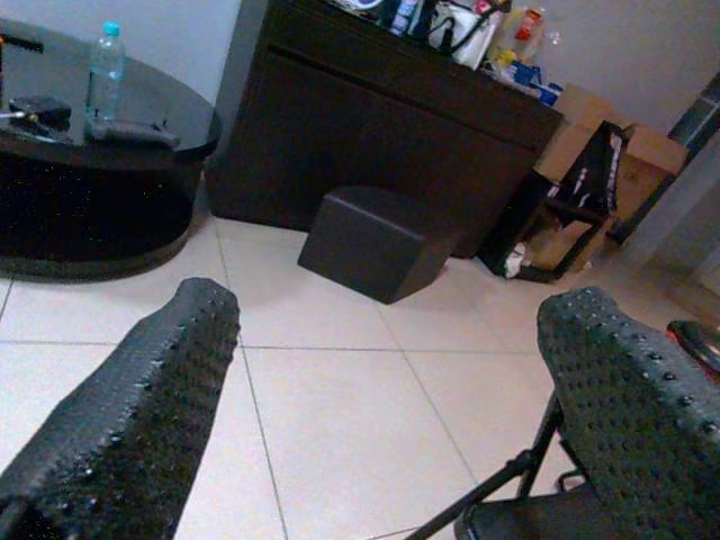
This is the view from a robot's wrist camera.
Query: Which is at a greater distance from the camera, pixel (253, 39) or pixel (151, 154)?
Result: pixel (253, 39)
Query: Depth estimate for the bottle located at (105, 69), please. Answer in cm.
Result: approximately 100.3 cm
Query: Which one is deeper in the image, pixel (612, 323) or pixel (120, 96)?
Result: pixel (120, 96)
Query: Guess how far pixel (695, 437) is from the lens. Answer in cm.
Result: approximately 6.1 cm
